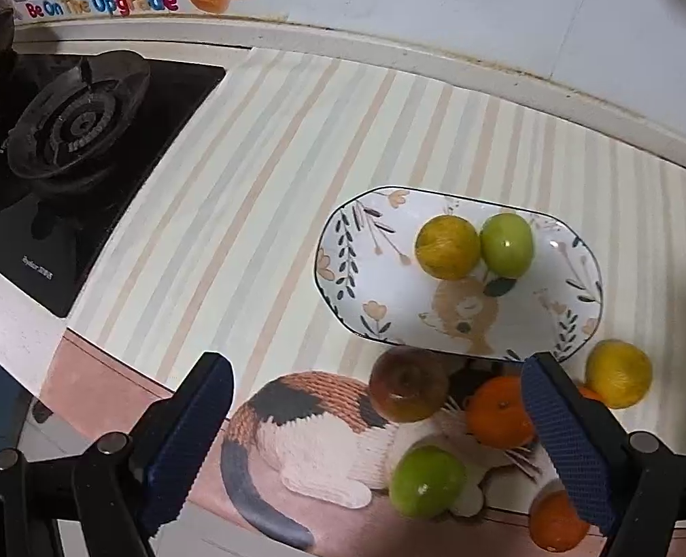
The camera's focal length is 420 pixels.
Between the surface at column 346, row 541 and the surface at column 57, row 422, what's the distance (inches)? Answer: 49.4 inches
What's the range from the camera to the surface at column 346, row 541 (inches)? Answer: 12.0 inches
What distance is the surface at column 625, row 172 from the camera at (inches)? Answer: 17.2 inches
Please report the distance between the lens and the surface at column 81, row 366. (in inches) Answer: 14.7 inches
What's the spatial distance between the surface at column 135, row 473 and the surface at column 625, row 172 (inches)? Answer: 22.5 inches
